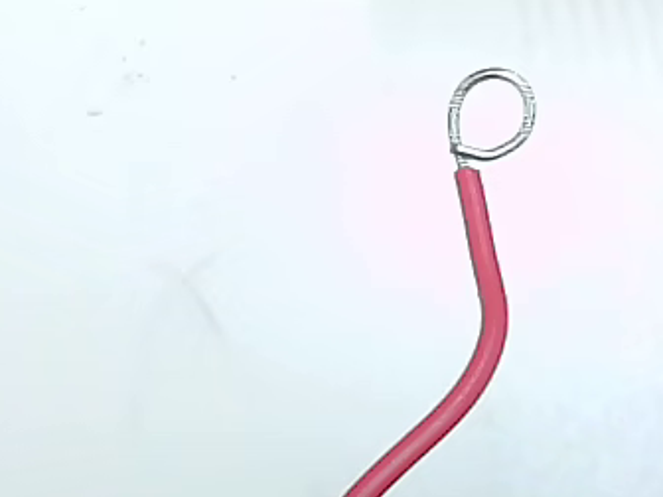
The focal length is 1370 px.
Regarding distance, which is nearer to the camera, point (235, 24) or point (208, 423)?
point (208, 423)

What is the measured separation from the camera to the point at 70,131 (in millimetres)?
272

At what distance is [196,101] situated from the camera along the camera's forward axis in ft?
0.90

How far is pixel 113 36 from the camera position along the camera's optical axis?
0.925ft

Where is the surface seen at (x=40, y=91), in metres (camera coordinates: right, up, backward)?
(-0.061, 0.033, -0.277)

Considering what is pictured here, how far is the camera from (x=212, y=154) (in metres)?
0.27

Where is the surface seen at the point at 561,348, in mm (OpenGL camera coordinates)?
(42, -18, -247)

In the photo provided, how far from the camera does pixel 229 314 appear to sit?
253mm

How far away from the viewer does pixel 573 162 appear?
0.866 ft

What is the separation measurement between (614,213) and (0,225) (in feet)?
0.39

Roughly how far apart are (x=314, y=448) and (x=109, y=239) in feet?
0.19

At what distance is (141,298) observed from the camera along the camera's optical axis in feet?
0.84

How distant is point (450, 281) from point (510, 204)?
2.0 centimetres

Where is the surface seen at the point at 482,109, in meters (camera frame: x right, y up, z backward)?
(0.030, 0.028, -0.270)

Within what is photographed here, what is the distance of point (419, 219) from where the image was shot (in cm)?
26.0

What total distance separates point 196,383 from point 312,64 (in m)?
0.07

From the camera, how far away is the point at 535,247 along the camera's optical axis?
25.6cm

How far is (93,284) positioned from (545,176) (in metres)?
0.09

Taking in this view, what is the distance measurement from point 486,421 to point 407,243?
38 millimetres
